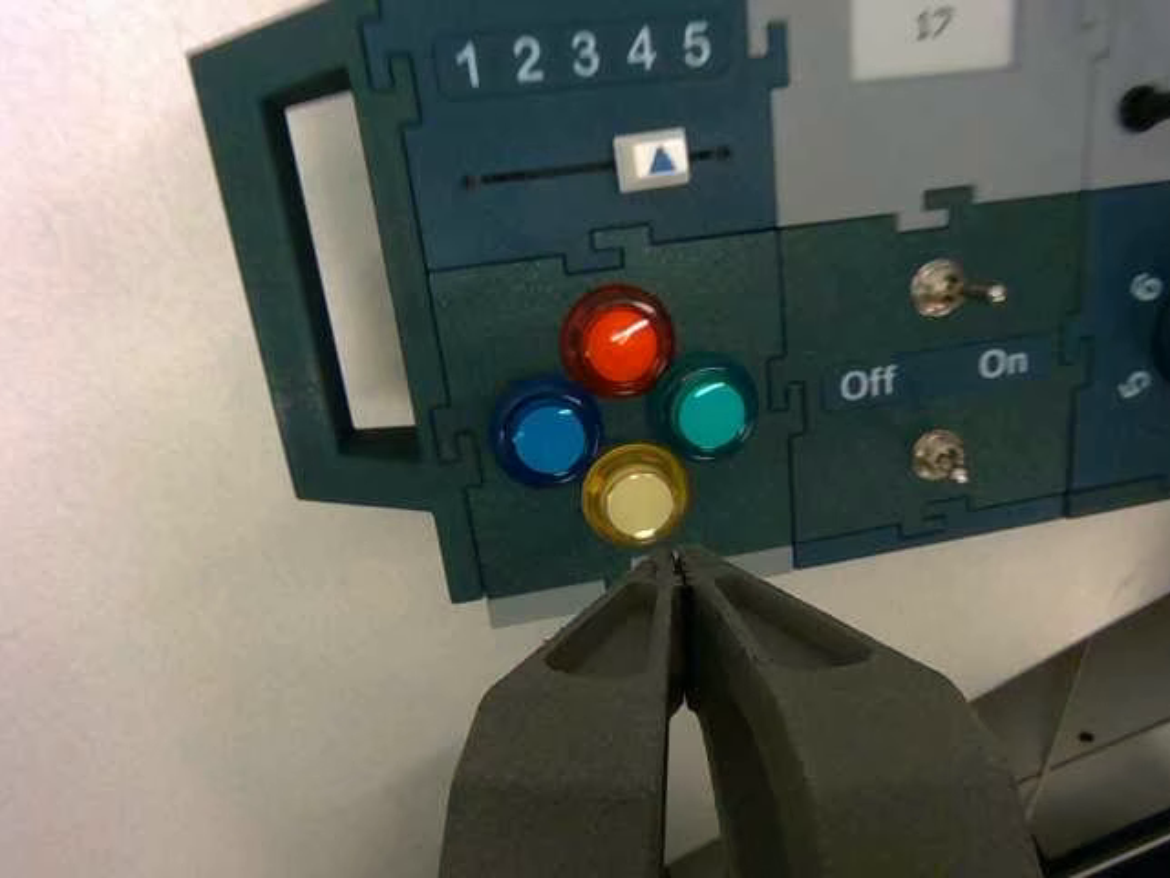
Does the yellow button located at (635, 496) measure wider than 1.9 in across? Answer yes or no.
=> no
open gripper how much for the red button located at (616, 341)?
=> I'd estimate 1.2 in.
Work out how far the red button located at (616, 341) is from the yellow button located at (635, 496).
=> approx 1.8 in
